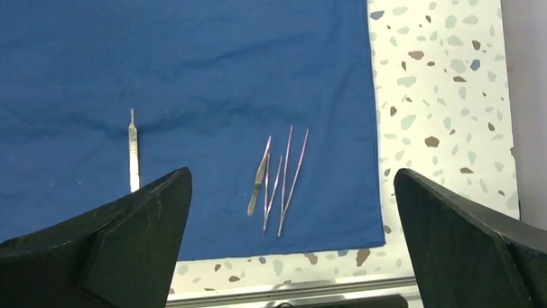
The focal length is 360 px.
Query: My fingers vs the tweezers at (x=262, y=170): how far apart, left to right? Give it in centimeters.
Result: 4.0 cm to the left
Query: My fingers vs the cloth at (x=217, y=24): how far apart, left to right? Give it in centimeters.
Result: 9.5 cm to the left
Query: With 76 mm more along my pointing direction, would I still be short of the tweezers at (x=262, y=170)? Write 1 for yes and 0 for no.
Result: 1
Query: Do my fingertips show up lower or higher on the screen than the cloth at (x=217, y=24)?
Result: lower
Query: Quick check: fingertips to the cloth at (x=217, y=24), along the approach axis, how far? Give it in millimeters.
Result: 302 mm
